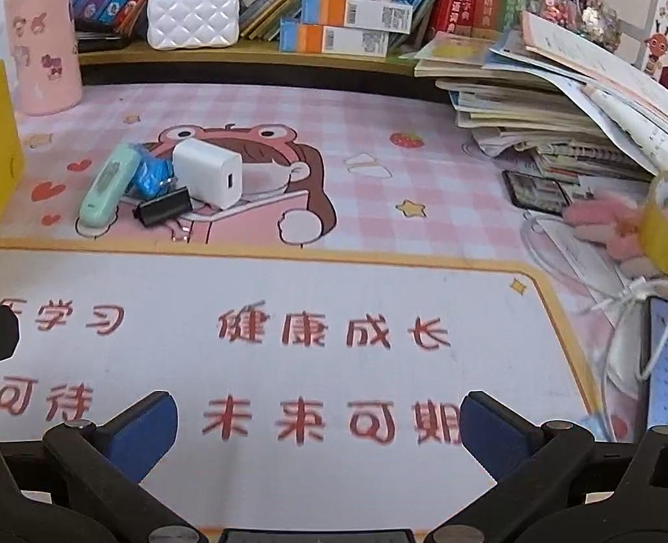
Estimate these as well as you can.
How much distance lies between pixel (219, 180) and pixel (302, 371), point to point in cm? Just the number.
17
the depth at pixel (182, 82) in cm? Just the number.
62
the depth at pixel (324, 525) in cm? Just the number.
19
